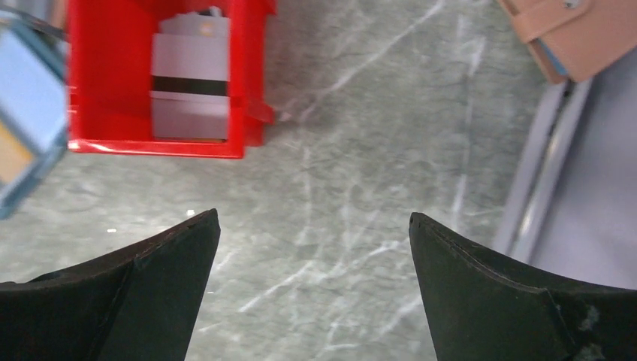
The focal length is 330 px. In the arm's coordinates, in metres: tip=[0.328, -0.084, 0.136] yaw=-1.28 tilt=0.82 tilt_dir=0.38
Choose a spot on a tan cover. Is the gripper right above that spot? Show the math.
Tan cover: pixel (584, 28)
Going straight down, the gripper lands at: (332, 192)
Gap right in the image ≈ 0.178 m
Gap up in the image ≈ 0.120 m
Image right, in the arm's axes = (cos(yaw), sin(yaw)) = (cos(-1.28), sin(-1.28)) = (0.287, -0.958)
Image up, in the arm's axes = (-sin(yaw), cos(yaw)) = (0.958, 0.287)
Move = gap right * image right + gap up * image up = 0.178 * (0.287, -0.958) + 0.120 * (0.958, 0.287) = (0.166, -0.136) m
Target = tip + move = (0.328, -0.084) + (0.166, -0.136) = (0.494, -0.220) m
Distance to move = sqrt(0.166^2 + (-0.136)^2) = 0.215 m
Lined up (within 0.02 m)? 0.215 >= 0.02, so no
